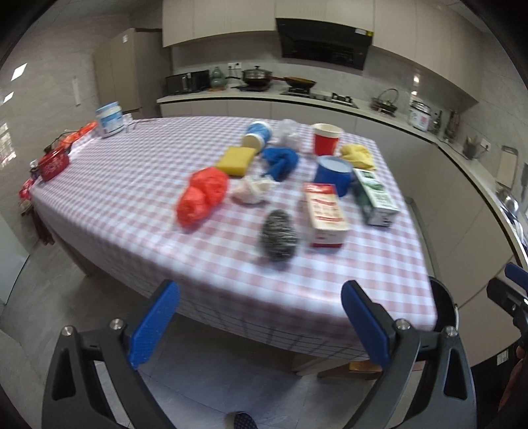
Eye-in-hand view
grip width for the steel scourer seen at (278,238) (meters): 0.04
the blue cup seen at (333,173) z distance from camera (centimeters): 33
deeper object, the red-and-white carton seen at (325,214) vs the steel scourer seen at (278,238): red-and-white carton
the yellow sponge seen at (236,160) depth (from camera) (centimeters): 40
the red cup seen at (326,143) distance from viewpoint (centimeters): 43
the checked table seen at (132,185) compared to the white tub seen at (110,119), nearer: checked table
